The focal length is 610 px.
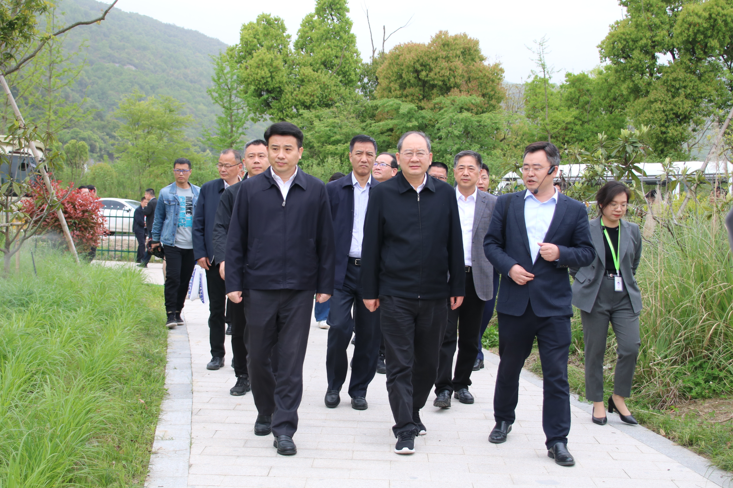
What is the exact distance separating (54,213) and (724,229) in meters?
10.9

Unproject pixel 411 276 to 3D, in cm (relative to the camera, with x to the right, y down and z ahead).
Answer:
(32, 23, 426)

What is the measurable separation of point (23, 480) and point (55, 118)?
42.0ft

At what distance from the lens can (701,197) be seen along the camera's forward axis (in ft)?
29.2

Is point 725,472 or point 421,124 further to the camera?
point 421,124

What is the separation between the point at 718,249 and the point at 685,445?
220 centimetres

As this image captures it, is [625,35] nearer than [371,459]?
No

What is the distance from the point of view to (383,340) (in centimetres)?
533

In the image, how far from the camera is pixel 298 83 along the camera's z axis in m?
33.6

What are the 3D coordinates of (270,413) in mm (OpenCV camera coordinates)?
(-713, 1258, 4509)

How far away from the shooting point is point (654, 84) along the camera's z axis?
1049 inches

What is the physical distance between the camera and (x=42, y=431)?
11.4 feet

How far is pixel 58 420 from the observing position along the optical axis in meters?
3.58

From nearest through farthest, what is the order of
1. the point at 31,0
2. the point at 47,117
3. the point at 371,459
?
the point at 371,459, the point at 31,0, the point at 47,117

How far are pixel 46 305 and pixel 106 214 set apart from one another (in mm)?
19199

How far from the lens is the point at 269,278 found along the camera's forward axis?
4.27 metres

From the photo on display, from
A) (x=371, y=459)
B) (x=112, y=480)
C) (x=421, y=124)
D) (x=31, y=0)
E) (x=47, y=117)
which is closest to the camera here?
(x=112, y=480)

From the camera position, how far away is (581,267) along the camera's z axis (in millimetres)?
5184

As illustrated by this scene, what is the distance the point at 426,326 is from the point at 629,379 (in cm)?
195

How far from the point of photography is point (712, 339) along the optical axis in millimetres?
5479

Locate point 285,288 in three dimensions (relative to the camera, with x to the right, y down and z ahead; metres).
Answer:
(-0.57, 0.31, 4.27)

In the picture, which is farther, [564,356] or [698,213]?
[698,213]

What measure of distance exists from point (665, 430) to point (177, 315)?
19.4ft
